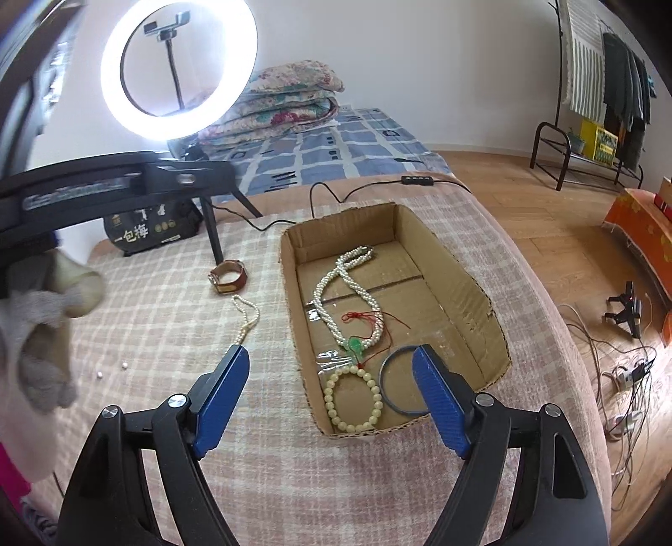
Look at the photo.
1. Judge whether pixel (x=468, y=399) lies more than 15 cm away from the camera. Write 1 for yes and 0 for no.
0
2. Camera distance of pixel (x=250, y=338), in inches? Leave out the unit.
12
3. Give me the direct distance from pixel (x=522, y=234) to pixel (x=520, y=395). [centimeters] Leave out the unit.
92
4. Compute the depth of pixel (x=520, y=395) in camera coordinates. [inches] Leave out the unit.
8
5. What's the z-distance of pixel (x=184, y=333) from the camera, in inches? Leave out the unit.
12
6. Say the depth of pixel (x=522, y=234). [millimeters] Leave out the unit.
836
